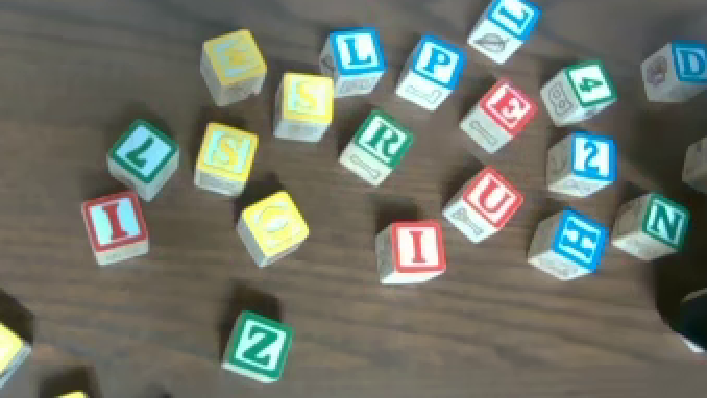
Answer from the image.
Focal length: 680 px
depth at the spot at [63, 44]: 40.7 cm
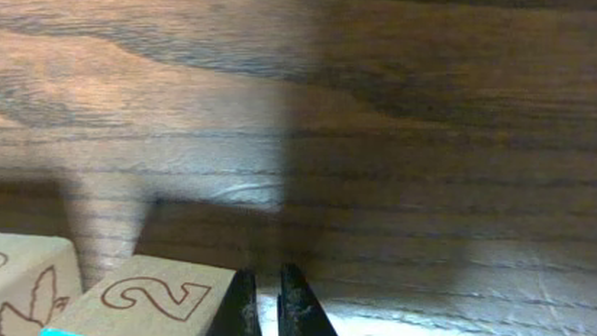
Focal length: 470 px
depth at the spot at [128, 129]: 10.1 cm
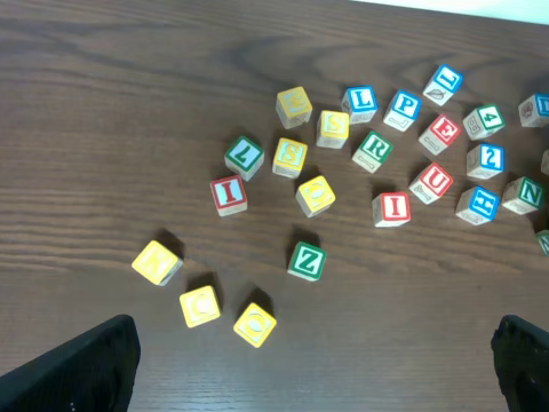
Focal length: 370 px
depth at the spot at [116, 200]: 39.4 cm
